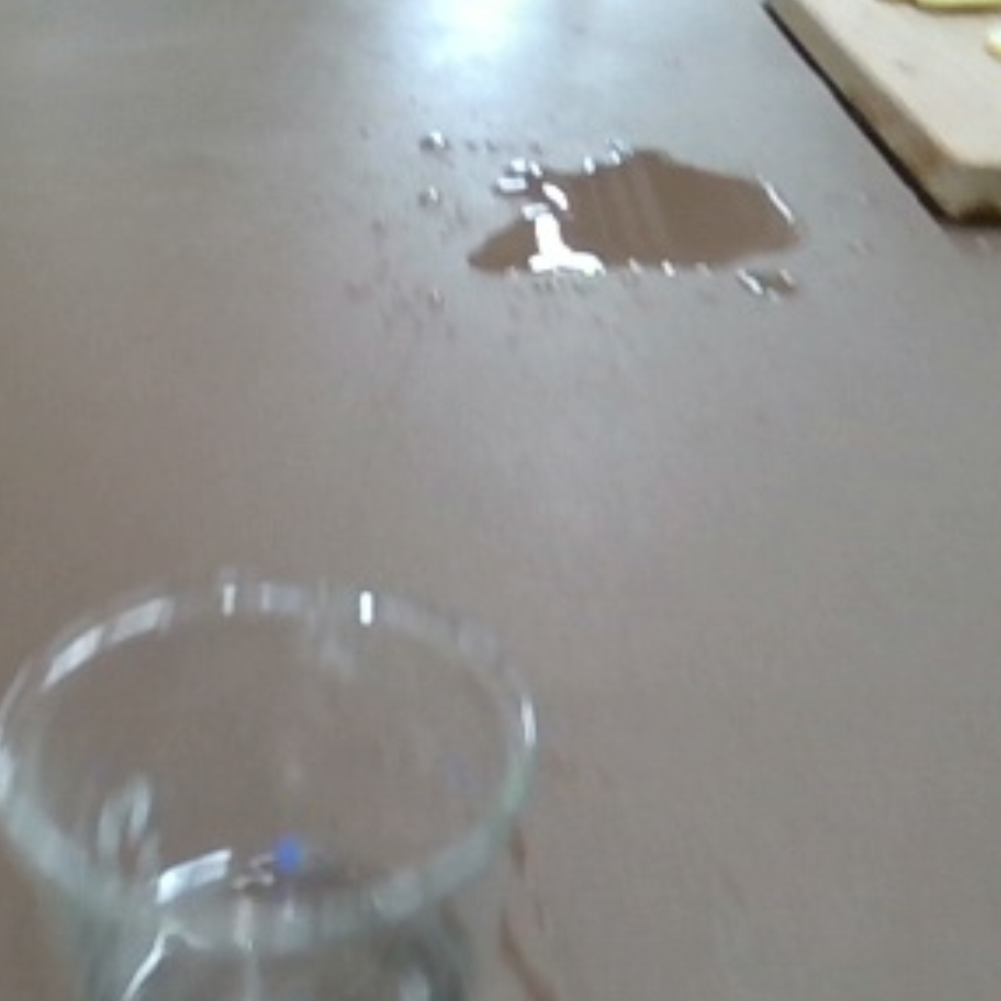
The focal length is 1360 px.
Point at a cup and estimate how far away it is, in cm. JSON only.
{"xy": [257, 782], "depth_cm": 19.9}
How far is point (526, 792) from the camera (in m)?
0.189
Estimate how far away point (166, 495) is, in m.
0.269
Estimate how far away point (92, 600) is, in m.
0.239
